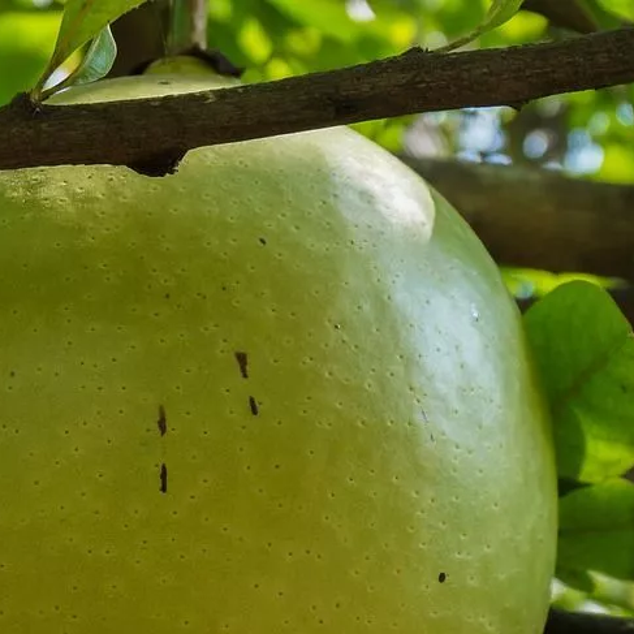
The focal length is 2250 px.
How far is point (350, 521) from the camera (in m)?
0.481
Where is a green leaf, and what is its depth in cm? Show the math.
Position in the image: (595, 382)
Edges: (566, 284), (621, 471)
Size in the image = sqrt((621 - 566)**2 + (471 - 284)**2) = 195 px
Actual size ~ 4.8 cm
Depth = focal length * actual size / size in the image = 2250 * 4.8 / 195 = 55.4 cm
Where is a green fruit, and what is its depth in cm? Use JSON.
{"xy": [138, 600], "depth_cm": 47.1}
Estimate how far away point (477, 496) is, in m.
0.498
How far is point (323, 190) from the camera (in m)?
0.516
